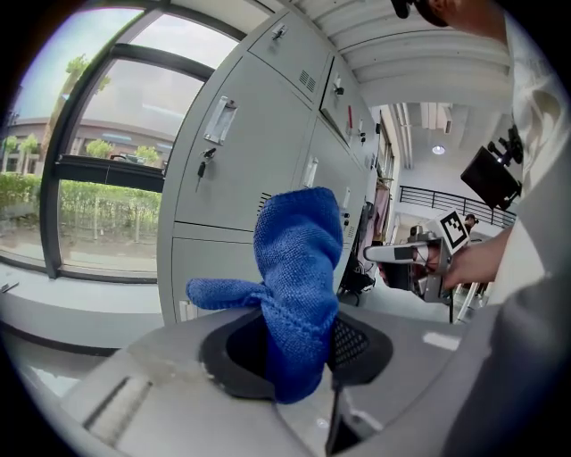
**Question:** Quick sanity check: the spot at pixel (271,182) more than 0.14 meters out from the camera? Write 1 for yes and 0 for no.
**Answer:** 1

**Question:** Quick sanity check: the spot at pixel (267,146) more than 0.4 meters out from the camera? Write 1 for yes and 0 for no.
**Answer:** 0

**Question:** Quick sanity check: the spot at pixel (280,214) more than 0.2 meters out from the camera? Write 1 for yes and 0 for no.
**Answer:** 0

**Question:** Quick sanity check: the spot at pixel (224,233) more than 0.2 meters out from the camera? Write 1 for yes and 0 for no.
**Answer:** 1

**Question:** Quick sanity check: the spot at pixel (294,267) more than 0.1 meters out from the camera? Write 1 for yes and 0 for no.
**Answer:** 0

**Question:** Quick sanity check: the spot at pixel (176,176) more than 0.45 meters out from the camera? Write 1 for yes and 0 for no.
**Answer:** 0

